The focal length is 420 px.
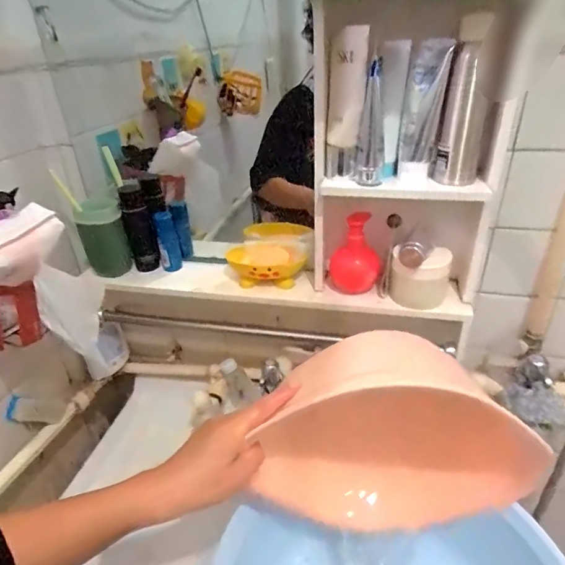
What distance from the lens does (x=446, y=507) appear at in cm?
48.1

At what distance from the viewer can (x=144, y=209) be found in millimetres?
681

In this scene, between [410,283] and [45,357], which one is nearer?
[410,283]

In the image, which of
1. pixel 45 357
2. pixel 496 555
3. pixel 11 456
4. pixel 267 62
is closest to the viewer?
pixel 496 555

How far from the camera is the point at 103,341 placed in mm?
809

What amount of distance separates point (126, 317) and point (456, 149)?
1.918 ft

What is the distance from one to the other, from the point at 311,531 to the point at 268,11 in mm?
2613

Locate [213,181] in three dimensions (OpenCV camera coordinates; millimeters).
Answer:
(-155, -227, 941)

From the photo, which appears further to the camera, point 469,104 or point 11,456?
point 11,456

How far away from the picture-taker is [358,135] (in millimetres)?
503

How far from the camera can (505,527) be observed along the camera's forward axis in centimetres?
55.7

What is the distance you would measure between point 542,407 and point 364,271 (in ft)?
0.983

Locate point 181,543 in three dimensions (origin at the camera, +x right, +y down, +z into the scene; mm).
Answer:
(-182, 468, 750)

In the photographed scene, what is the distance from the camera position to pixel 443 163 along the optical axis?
0.513 meters

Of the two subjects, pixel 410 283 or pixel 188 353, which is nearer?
pixel 410 283

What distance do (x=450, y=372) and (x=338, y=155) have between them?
0.948ft

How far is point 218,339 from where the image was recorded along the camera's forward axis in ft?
2.802

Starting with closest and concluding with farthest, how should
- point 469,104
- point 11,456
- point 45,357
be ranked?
point 469,104 < point 11,456 < point 45,357

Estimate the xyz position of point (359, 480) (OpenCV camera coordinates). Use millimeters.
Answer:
(96, 247, 522)

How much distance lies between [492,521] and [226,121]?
4.829 ft

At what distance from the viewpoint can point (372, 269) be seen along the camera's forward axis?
604 mm

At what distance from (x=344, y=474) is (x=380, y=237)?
333 millimetres

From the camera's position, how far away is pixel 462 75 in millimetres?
455
